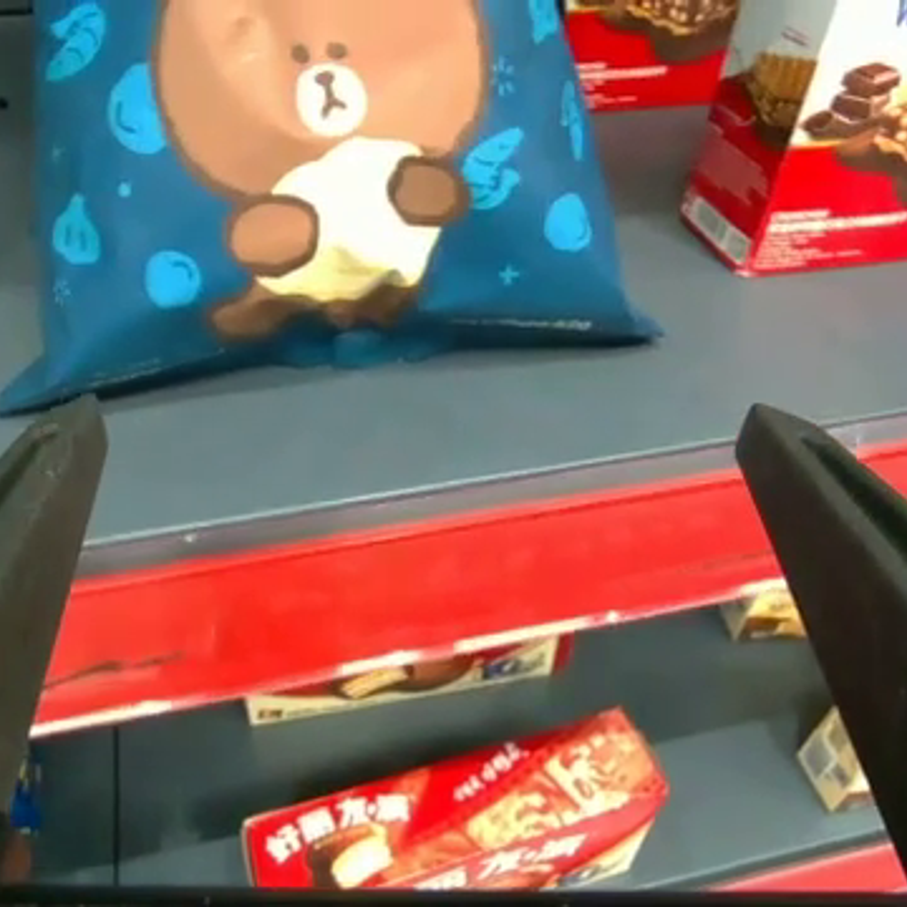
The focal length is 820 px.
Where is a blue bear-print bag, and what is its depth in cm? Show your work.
Location: (326, 192)
Endpoints: (39, 205), (592, 142)
Apparent size = √((592 - 39)² + (205 - 142)²) = 557 px
Actual size ≈ 16.7 cm
Depth = focal length · actual size / apparent size = 820 · 16.7 / 557 = 24.6 cm
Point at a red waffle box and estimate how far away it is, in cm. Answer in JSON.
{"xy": [885, 102], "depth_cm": 27.5}
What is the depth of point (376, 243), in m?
0.232
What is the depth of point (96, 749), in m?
0.637
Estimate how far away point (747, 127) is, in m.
0.299
